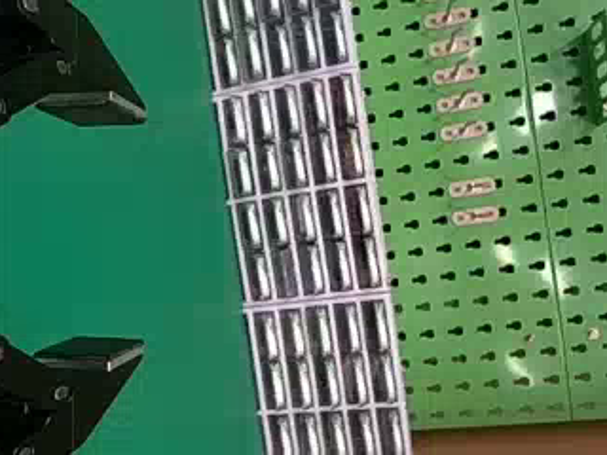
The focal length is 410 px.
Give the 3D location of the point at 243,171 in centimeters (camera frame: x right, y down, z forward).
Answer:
(-8.9, -8.4, 62.5)

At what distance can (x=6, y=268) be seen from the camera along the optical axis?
0.961 ft

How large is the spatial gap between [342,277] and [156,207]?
27.6 centimetres

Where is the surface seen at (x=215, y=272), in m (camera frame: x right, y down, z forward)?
(-0.122, 0.062, 0.578)

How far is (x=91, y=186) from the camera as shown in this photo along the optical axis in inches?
14.61

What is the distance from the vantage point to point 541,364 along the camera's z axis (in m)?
0.682

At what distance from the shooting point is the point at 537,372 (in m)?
0.684

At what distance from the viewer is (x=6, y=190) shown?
292 mm

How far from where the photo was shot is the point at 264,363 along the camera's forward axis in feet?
2.053

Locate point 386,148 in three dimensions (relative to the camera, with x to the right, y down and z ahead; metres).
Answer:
(0.148, -0.141, 0.730)

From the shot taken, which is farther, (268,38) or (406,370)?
(406,370)

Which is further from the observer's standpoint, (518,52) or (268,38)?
(518,52)

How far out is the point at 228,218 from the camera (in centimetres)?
63.7

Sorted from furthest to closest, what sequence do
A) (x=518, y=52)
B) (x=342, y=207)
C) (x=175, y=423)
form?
(x=518, y=52), (x=342, y=207), (x=175, y=423)

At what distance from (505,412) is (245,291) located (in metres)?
0.505

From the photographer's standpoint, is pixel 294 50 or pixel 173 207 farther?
pixel 294 50

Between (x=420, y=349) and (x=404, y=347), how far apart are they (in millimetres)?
27

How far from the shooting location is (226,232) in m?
0.623

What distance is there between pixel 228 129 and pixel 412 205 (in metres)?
0.339

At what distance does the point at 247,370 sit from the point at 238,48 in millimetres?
488

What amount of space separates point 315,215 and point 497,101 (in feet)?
1.249

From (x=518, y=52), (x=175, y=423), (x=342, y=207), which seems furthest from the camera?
(x=518, y=52)

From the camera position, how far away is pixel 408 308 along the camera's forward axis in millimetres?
729
